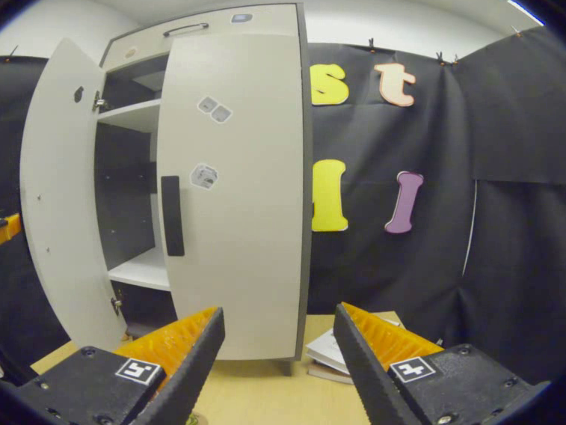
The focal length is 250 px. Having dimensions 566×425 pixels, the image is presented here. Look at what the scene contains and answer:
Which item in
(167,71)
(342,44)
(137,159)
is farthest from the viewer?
(342,44)

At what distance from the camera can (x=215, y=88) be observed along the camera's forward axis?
1.188 ft

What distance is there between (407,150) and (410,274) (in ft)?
2.00

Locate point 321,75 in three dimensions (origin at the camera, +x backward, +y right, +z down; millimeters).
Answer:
(-856, 173, -661)

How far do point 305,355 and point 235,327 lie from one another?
0.978 ft

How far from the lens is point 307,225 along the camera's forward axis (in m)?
0.40

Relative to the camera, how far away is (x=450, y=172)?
0.82 meters

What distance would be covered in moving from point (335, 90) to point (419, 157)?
466 millimetres

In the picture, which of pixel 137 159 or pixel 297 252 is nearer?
pixel 297 252

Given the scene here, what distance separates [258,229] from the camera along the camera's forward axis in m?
0.40

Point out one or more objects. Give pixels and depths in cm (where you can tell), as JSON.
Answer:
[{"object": "books", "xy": [328, 349], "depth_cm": 53.1}, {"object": "bench", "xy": [272, 405]}]

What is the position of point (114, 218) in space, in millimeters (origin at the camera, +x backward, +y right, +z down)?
(-517, -446, 17)

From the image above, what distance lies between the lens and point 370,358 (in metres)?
0.08

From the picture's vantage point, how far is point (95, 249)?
1.439 feet

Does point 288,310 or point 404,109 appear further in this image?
point 404,109

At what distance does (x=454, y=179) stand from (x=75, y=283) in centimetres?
132.6

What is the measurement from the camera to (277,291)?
1.378 feet

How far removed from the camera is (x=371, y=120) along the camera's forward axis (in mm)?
852
